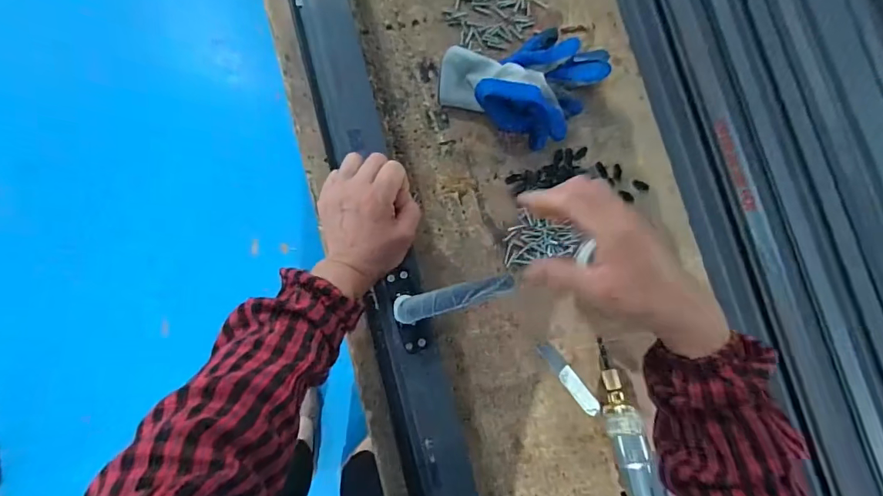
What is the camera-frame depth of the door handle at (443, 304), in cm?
43.2
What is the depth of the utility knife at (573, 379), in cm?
53.1
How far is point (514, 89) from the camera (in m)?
0.50
